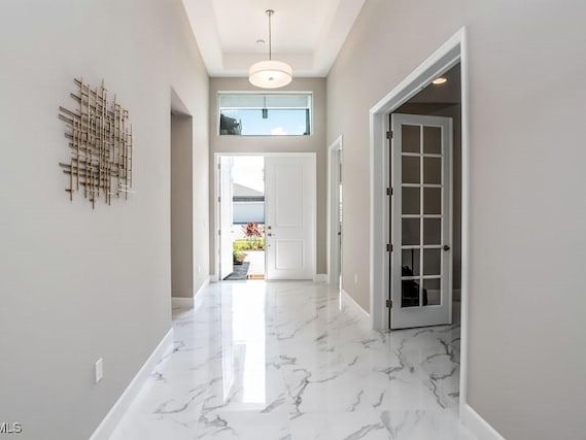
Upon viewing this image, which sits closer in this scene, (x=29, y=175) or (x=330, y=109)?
(x=29, y=175)

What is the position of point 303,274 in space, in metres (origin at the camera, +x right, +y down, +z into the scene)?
(0.18, 0.98, 6.35)

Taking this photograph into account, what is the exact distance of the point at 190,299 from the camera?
178 inches

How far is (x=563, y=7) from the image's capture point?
4.72 feet

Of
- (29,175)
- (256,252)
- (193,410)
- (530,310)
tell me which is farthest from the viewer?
(256,252)

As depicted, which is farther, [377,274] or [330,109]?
[330,109]

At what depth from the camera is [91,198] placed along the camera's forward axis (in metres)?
1.75

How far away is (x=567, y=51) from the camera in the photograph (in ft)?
4.68

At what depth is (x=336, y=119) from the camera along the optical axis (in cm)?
545

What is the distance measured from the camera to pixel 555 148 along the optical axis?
1492 millimetres

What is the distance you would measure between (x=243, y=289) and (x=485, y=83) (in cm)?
455

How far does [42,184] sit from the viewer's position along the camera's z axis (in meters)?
1.34

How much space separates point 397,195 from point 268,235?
3.02 m

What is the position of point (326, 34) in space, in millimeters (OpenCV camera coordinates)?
(447, -2468, 4709)

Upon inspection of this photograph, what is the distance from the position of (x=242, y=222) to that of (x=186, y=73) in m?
7.99

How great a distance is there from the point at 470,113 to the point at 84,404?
2.53 meters

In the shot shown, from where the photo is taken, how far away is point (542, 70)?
1.55 meters

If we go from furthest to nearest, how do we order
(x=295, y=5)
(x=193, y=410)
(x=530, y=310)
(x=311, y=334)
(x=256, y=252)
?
1. (x=256, y=252)
2. (x=295, y=5)
3. (x=311, y=334)
4. (x=193, y=410)
5. (x=530, y=310)

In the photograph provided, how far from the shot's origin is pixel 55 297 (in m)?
1.42

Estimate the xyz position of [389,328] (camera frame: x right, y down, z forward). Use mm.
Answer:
(1019, 1144, 3769)

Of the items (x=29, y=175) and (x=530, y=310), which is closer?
(x=29, y=175)

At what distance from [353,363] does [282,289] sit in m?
2.82

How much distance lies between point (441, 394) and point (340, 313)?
198 centimetres
